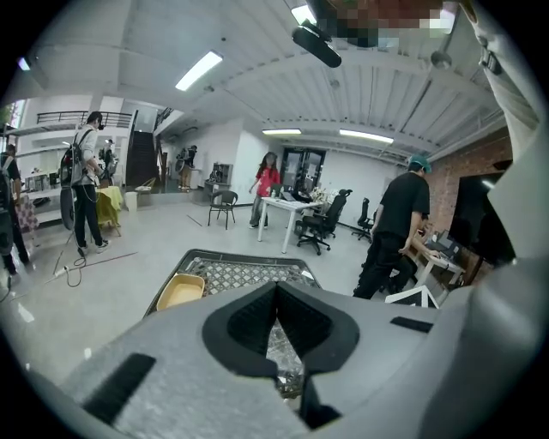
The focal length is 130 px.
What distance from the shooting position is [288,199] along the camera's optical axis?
86.21 inches

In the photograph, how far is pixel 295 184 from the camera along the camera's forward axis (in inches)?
197.13

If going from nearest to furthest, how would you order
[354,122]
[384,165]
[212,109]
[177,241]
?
1. [177,241]
2. [354,122]
3. [212,109]
4. [384,165]

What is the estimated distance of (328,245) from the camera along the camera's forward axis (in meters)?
2.336

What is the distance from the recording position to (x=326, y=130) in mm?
3215

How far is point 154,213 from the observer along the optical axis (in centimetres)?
227.0

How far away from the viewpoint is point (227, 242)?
6.459 feet

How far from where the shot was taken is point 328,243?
8.854 feet

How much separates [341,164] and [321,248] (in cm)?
336.8

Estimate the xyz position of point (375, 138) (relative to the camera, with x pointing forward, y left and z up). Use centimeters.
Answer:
(211.5, -219.8, 173.4)

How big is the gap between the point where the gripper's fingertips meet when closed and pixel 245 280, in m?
0.453

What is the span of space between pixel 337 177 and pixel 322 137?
1.508m

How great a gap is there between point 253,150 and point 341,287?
4242mm

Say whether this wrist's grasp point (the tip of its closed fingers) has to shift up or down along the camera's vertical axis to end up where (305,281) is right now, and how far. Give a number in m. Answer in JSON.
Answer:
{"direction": "down", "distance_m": 0.238}

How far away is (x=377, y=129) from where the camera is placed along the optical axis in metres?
2.169

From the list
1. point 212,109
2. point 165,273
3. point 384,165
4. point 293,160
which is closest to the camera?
point 165,273

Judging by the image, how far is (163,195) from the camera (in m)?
2.899

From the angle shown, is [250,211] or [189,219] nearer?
[189,219]

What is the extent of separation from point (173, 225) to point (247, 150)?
2999mm

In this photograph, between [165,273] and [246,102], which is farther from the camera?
[246,102]

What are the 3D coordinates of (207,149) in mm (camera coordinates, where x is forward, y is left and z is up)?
(4081, 2425, 2497)

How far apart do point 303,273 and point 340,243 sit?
2.607 metres

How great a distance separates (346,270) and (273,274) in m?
1.755

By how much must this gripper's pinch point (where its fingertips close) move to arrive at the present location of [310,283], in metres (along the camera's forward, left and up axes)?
(0.429, -0.156, -0.243)

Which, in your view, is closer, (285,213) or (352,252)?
(352,252)

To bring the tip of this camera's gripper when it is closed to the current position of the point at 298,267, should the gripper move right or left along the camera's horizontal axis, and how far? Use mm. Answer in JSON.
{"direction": "right", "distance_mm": 121}

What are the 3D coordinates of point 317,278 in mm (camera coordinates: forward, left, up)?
(1533, -565, -777)
